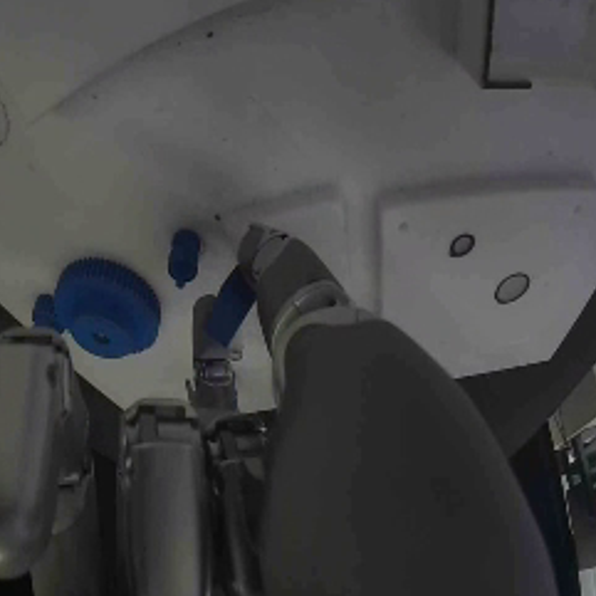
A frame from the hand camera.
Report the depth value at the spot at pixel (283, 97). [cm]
11.3 cm
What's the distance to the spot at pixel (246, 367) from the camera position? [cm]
22.8 cm
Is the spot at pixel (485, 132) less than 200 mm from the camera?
yes
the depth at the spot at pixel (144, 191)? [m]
0.132 m
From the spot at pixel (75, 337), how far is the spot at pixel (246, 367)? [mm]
114 mm
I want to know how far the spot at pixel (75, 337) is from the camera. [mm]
160 mm
